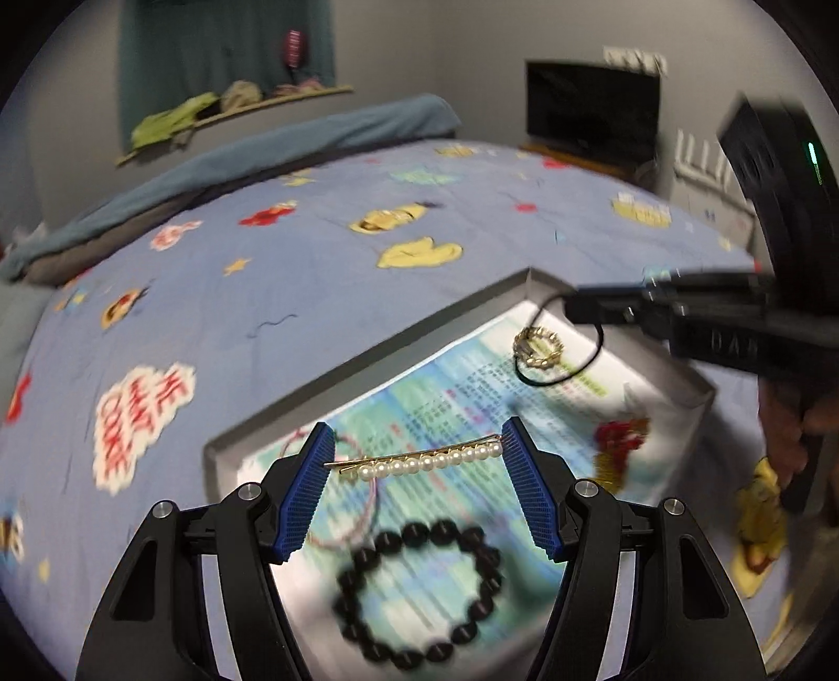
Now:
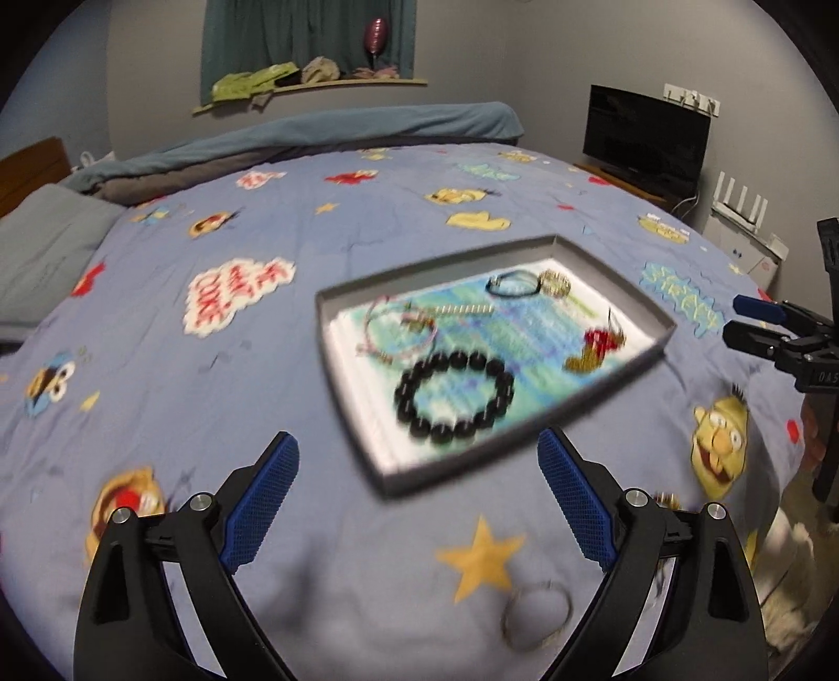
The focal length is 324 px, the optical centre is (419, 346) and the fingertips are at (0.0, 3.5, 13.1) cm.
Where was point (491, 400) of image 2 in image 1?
[472, 603]
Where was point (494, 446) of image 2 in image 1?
[485, 672]
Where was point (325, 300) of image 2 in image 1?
[218, 452]
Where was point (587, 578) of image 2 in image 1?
out of view
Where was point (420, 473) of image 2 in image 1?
out of view
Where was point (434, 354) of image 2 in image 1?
[379, 534]
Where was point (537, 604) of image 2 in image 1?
out of view
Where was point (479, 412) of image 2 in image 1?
[456, 624]
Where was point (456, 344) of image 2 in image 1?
[409, 508]
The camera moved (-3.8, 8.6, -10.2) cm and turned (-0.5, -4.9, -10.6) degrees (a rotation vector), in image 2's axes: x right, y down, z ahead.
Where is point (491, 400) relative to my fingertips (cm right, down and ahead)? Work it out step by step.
In image 1: (472, 603)
Lens distortion: too large to triangulate
Estimated depth: about 21.6 cm
Right of the camera: about 5.0 cm
Down from the camera: about 3.7 cm
Offset = (right, down, depth) - fingertips = (5.0, 3.7, 21.6) - (0.0, 3.5, 13.1) = (5.0, 0.2, 8.5) cm
Between the fingers? no
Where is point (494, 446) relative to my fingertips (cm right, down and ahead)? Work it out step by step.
In image 1: (485, 672)
Lens distortion: too large to triangulate
Estimated depth: about 18.4 cm
Right of the camera: about 4.5 cm
Down from the camera: about 6.0 cm
Offset = (right, down, depth) - fingertips = (4.5, 6.0, 18.4) - (0.0, 3.5, 13.1) = (4.5, 2.5, 5.3) cm
Between the fingers? no
